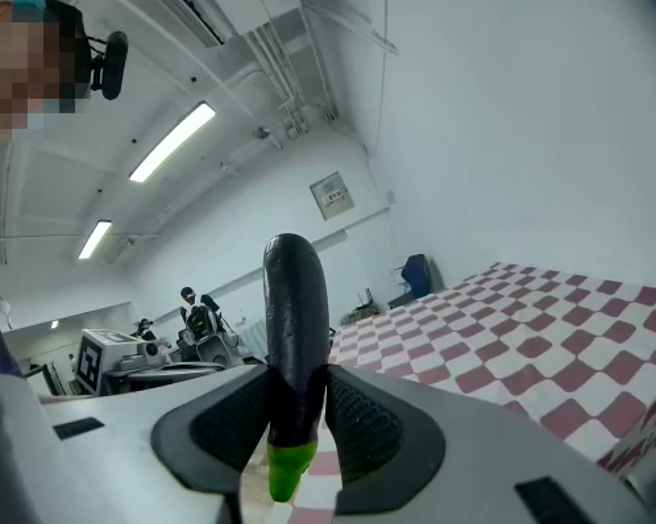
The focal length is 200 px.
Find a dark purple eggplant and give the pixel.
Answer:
[294,327]

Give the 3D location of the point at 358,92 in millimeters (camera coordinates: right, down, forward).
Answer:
(349, -1639, 1615)

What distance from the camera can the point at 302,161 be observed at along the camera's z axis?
2733 mm

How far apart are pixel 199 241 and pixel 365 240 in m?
2.765

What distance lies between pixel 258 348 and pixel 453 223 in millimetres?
2517

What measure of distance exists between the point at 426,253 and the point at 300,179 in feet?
6.369

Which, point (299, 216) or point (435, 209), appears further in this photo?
point (299, 216)

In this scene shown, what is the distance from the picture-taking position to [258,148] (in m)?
2.658

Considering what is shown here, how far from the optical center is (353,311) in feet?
8.997

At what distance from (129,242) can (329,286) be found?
3.907 meters

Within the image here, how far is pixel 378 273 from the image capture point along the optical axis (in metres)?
2.739

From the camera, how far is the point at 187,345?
266.7 cm

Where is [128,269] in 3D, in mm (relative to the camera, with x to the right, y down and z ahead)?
(-4702, 144, 3332)

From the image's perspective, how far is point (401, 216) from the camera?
2.494 m

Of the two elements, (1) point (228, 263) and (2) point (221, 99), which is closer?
(2) point (221, 99)

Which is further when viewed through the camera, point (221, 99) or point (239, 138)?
point (239, 138)

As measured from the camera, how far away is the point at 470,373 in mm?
410

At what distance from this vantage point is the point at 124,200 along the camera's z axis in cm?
204.5
